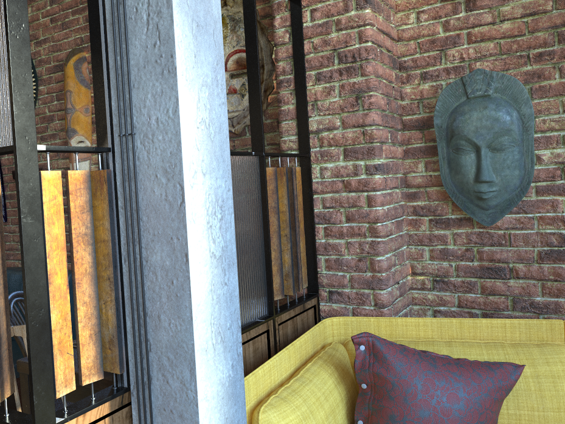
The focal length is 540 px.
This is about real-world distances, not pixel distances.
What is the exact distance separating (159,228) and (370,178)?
1.16m

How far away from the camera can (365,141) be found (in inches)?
86.2

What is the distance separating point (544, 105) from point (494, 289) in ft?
2.51

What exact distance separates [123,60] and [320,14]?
3.97 feet

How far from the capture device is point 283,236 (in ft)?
6.93

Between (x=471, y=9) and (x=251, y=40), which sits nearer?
(x=251, y=40)

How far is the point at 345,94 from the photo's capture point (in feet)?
7.21

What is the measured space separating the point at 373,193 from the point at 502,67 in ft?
2.41

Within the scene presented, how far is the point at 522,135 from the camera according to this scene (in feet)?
7.20

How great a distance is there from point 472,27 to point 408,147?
553 mm

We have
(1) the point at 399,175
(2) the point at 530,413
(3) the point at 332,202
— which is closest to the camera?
(2) the point at 530,413

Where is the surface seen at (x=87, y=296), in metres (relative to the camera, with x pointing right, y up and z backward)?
(-0.46, -0.20, -1.22)

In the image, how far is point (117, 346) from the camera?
1.28m

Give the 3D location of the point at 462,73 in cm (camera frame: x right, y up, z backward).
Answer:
(75, 58, -233)

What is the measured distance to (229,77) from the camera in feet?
9.08

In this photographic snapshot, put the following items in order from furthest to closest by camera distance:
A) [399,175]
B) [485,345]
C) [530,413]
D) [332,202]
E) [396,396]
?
[399,175] → [332,202] → [485,345] → [530,413] → [396,396]

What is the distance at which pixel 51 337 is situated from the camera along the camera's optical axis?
1133mm

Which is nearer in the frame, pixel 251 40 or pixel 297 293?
pixel 251 40

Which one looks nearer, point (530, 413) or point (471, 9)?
point (530, 413)

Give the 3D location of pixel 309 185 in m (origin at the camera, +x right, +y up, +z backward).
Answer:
(0.11, 0.11, -2.29)

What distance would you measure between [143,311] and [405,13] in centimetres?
185

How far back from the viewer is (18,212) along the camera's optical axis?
3.45 feet

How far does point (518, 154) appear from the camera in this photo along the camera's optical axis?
86.7 inches
